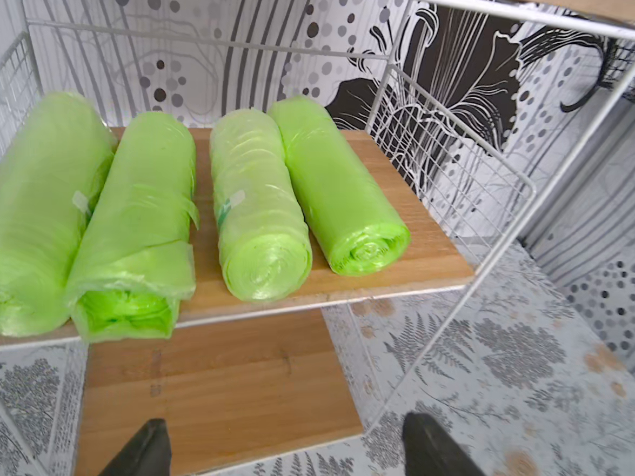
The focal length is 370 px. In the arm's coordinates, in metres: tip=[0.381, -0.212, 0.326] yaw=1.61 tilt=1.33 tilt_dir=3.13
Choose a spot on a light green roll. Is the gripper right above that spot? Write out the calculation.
Light green roll: at (4, 270)
Spot straight below the gripper: below the picture
Gap right in the picture ≈ -0.107 m
Gap up in the picture ≈ 0.060 m
Picture right, in the arm's axes = (cos(yaw), sin(yaw)) = (cos(1.61), sin(1.61)) = (-0.039, 0.999)
Picture up, in the arm's axes = (-sin(yaw), cos(yaw)) = (-0.999, -0.039)
Move = gap right × picture right + gap up × picture up = -0.107 × (-0.039, 0.999) + 0.060 × (-0.999, -0.039) = (-0.056, -0.109) m
Target = tip + move = (0.381, -0.212) + (-0.056, -0.109) = (0.325, -0.321) m
Length of the move = √((-0.056)² + (-0.109)²) = 0.123 m
Lined up (within 0.02 m)? 0.123 ≥ 0.02, so no
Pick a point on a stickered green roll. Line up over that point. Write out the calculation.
Stickered green roll: at (131, 281)
Spot straight below the gripper: below the picture
Gap right in the picture ≈ -0.057 m
Gap up in the picture ≈ 0.058 m
Picture right, in the arm's axes = (cos(yaw), sin(yaw)) = (cos(1.61), sin(1.61)) = (-0.039, 0.999)
Picture up, in the arm's axes = (-sin(yaw), cos(yaw)) = (-0.999, -0.039)
Move = gap right × picture right + gap up × picture up = -0.057 × (-0.039, 0.999) + 0.058 × (-0.999, -0.039) = (-0.056, -0.059) m
Target = tip + move = (0.381, -0.212) + (-0.056, -0.059) = (0.325, -0.271) m
Length of the move = √((-0.056)² + (-0.059)²) = 0.081 m
Lined up before moving (within 0.02 m)? 0.081 ≥ 0.02, so no
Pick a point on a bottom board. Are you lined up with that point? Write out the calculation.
Bottom board: at (246, 387)
Spot straight below the gripper: below the picture
Gap right in the picture ≈ 0.024 m
Gap up in the picture ≈ 0.159 m
Picture right, in the arm's axes = (cos(yaw), sin(yaw)) = (cos(1.61), sin(1.61)) = (-0.039, 0.999)
Picture up, in the arm's axes = (-sin(yaw), cos(yaw)) = (-0.999, -0.039)
Move = gap right × picture right + gap up × picture up = 0.024 × (-0.039, 0.999) + 0.159 × (-0.999, -0.039) = (-0.160, 0.018) m
Target = tip + move = (0.381, -0.212) + (-0.160, 0.018) = (0.221, -0.194) m
Length of the move = √((-0.160)² + 0.018²) = 0.161 m
Lined up (within 0.02 m)? 0.161 ≥ 0.02, so no
